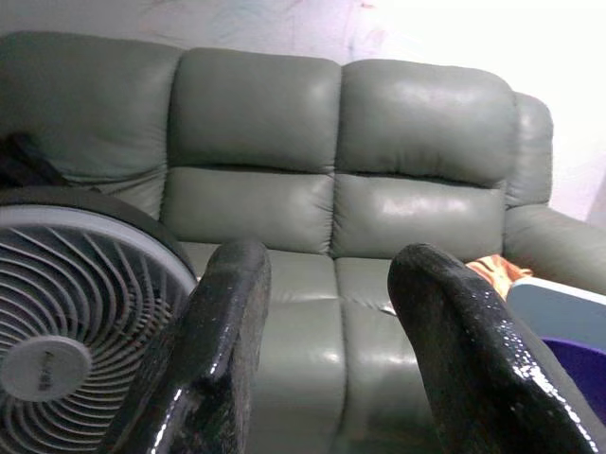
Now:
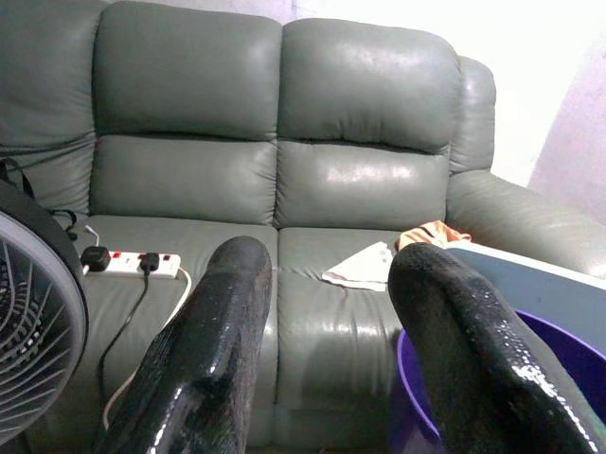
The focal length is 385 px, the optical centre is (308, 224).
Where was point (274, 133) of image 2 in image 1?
[331, 167]
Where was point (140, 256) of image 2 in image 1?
hidden
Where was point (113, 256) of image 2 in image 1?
hidden
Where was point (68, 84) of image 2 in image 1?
[147, 121]
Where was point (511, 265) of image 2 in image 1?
[590, 303]
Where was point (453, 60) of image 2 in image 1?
[508, 96]
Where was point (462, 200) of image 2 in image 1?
[520, 234]
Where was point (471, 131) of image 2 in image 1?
[527, 166]
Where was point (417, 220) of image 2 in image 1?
[474, 254]
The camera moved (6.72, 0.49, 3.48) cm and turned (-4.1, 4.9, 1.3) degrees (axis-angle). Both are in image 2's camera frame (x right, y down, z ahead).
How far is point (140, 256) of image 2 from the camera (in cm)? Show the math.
Same point in image 1: hidden, so can't triangulate
Depth ~ 81.9 cm
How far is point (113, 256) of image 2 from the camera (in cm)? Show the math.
Same point in image 1: hidden, so can't triangulate
Depth ~ 81.1 cm
